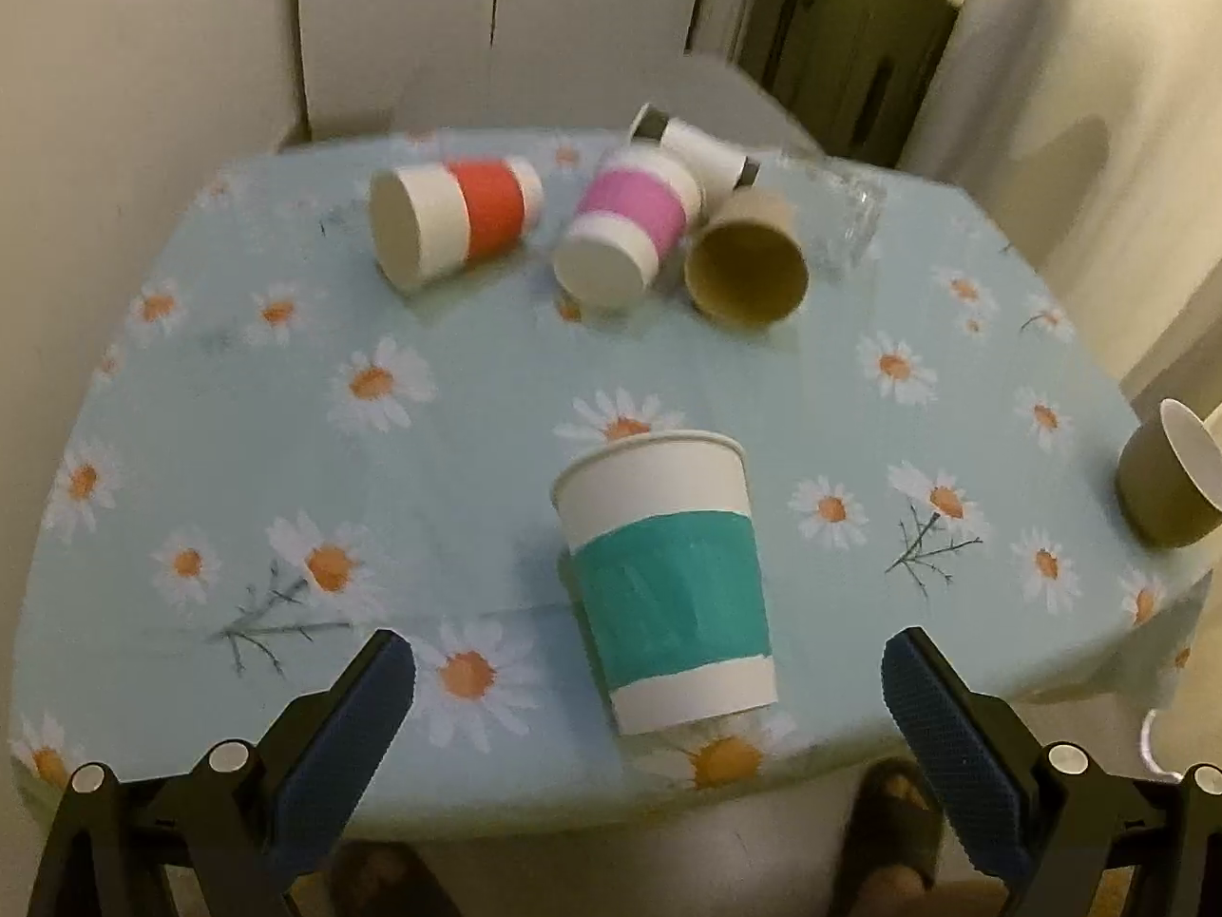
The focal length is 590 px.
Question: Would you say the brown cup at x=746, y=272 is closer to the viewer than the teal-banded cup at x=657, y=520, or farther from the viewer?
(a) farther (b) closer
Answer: (a)

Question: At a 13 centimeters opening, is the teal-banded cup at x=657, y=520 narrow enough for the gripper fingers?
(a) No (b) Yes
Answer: (b)

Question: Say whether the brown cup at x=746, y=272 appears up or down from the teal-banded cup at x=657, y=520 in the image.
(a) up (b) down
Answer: (a)

